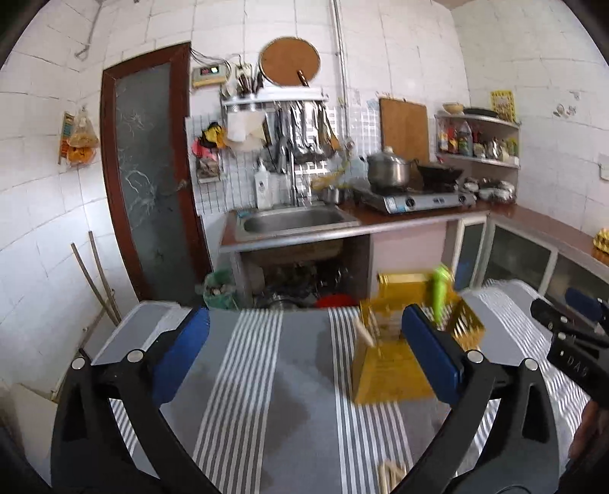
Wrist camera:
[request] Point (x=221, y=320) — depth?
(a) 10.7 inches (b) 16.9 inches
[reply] b
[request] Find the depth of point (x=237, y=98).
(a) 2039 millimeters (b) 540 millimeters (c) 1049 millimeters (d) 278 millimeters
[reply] c
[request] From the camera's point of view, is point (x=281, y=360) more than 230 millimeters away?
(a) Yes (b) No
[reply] a
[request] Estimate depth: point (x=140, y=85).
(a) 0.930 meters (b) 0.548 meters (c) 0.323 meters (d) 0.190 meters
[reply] a
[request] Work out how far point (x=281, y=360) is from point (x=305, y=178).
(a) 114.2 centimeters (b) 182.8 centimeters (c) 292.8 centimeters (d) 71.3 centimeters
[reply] a
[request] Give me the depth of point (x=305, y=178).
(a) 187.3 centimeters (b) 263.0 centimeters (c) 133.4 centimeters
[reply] c
